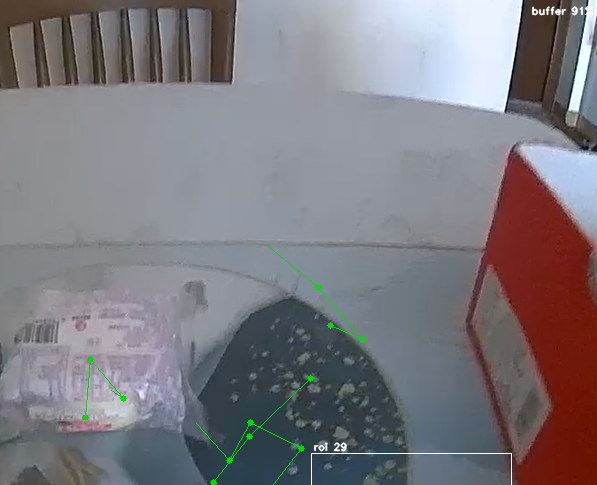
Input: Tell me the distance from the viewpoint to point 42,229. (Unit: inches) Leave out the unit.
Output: 15.9
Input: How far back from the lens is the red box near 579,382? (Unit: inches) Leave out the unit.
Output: 9.2
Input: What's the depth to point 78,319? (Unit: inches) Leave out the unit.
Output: 10.5
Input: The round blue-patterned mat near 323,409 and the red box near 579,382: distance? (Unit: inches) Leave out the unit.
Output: 4.8
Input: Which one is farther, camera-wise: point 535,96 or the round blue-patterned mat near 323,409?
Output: point 535,96
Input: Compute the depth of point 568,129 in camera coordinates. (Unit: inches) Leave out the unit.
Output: 116.2
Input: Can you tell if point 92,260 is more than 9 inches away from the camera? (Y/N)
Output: Y.
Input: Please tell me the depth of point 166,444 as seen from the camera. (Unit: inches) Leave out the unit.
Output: 10.5
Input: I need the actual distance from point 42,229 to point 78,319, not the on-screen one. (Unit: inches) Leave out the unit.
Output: 6.3
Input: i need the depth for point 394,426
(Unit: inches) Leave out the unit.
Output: 11.6
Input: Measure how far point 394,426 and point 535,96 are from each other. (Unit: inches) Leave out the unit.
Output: 126.9
